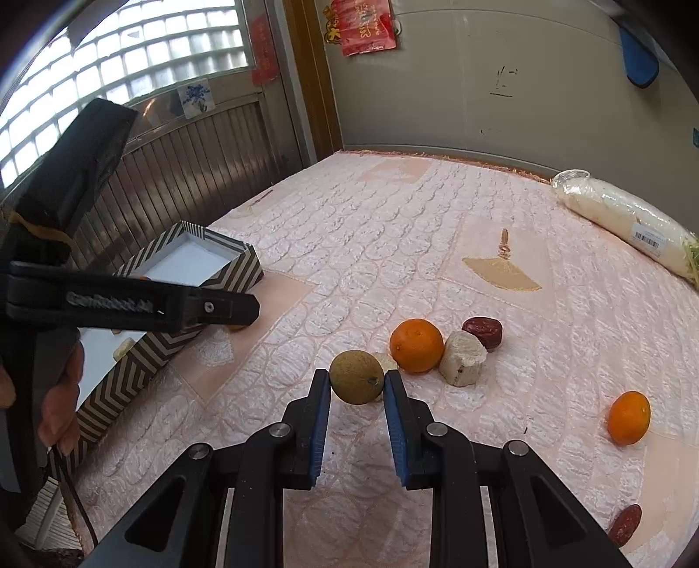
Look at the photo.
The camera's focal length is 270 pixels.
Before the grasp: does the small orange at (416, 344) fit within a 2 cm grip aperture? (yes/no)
no
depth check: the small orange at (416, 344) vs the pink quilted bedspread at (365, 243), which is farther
pink quilted bedspread
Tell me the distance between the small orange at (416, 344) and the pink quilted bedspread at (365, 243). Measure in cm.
15.0
